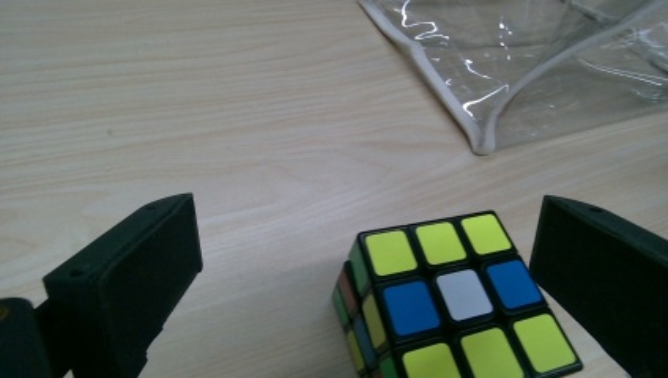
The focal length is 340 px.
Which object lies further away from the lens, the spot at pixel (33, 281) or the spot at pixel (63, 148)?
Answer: The spot at pixel (63, 148)
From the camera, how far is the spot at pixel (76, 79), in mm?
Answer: 221 mm
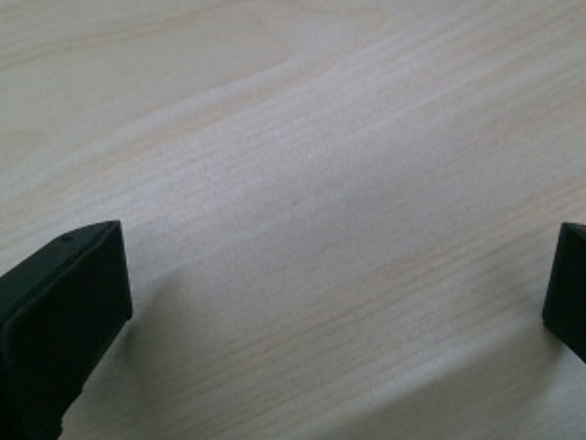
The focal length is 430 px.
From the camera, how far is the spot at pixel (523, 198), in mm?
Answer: 107 mm
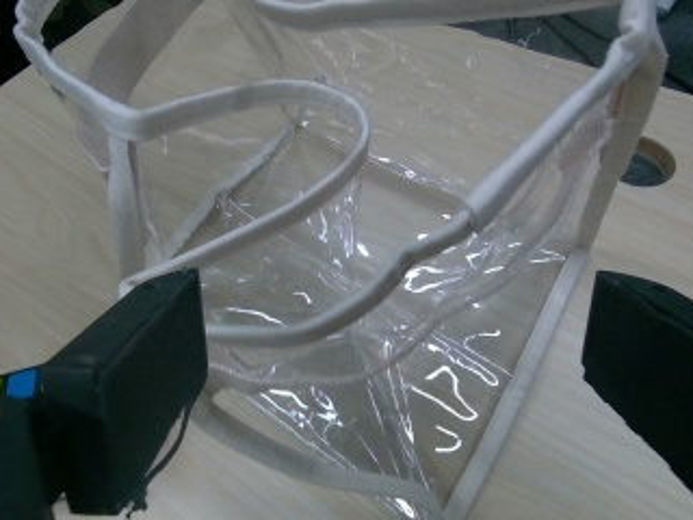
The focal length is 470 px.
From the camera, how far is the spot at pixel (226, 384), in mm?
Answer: 281 mm
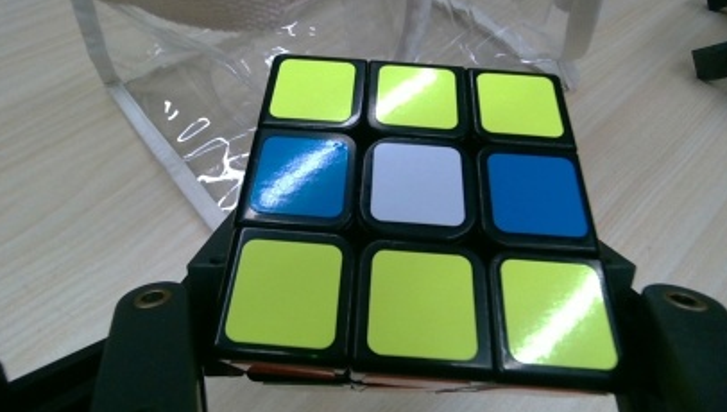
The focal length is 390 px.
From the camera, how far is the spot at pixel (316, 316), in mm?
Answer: 64 mm
